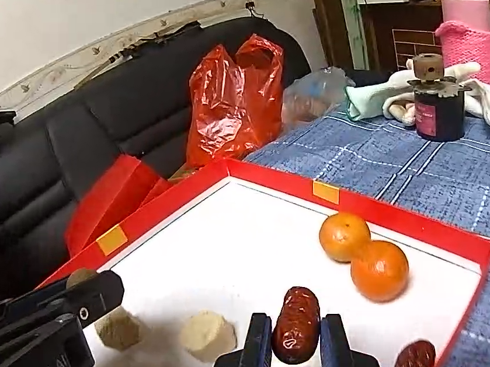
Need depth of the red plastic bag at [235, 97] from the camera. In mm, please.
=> About 743 mm
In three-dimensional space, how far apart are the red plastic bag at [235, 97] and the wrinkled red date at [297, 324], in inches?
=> About 28.5 in
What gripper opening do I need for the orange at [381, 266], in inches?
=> About 1.2 in
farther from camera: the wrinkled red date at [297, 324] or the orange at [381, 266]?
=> The orange
